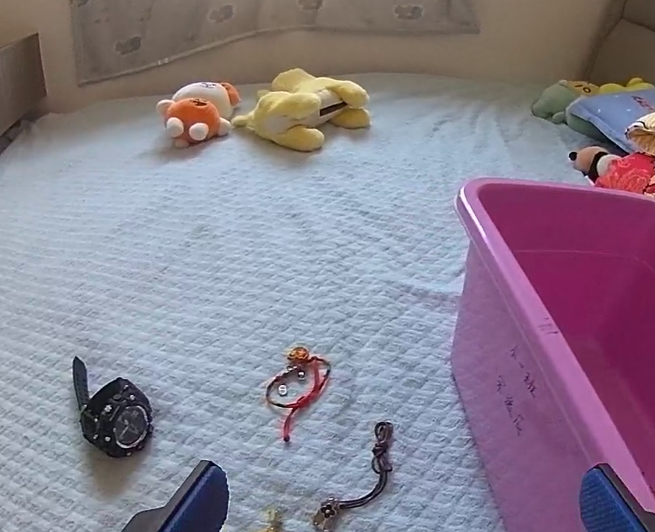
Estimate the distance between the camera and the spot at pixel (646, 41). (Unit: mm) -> ~1035 millimeters.
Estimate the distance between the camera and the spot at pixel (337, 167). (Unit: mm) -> ~765 millimeters.
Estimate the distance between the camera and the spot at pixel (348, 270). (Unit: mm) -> ~545 millimeters.
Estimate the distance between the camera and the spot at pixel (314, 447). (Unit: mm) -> ~357 millimeters.
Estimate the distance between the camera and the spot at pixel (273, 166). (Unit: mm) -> ~764 millimeters.
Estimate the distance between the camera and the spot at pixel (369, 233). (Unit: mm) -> ~613 millimeters.
